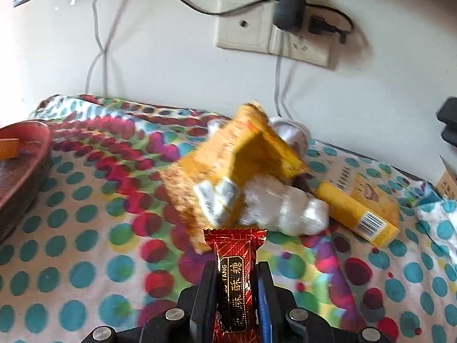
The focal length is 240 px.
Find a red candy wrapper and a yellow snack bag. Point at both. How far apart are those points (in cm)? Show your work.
Red candy wrapper: pixel (236, 248), depth ≈ 11.9 cm
Yellow snack bag: pixel (203, 184), depth ≈ 20.6 cm
Gap in the image plane ≈ 4.9 cm
Depth gap = 20.6 − 11.9 = 8.7 cm
Total distance = √(gap in the image plane² + depth gap²) = √(4.9² + 8.7²) = 10.0 cm
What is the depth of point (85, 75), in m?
0.412
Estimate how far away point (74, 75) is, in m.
0.418
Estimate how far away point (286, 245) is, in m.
0.200
